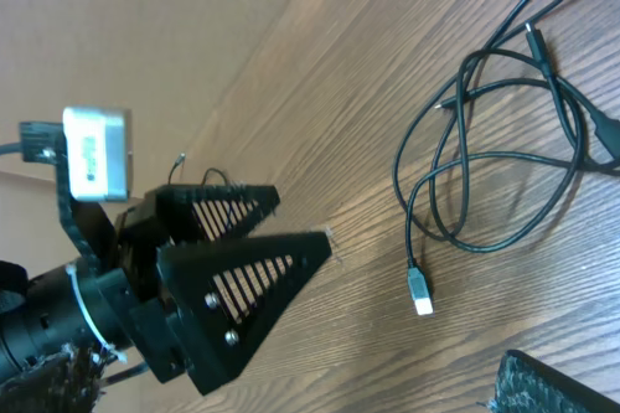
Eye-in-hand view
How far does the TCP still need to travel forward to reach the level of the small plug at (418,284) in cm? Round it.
22cm

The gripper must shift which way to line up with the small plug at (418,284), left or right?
Right

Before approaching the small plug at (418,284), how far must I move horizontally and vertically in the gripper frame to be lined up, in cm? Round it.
10cm right, then 12cm down

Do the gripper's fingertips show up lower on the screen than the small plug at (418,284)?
Yes

